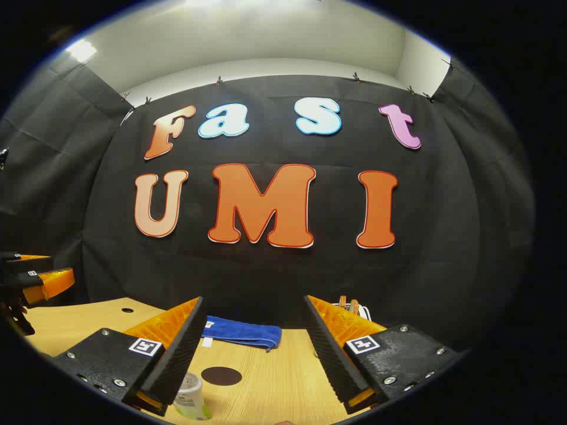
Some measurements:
<question>Between the surface at (264, 293) and the surface at (344, 243), how far is it? Answer in centimeters.</question>
<answer>Around 29.6 cm.</answer>
<question>How far back from the lens is the surface at (264, 293)? Answer in centimeters.</question>
<answer>Approximately 54.1 cm.</answer>
<question>Guess how far the surface at (129, 270) is from the lens. Answer in centimeters.</question>
<answer>56.1 cm.</answer>
<question>Find the distance between the surface at (387, 317) and the camera. Answer in centimeters.</question>
<answer>Roughly 49.3 cm from the viewpoint.</answer>
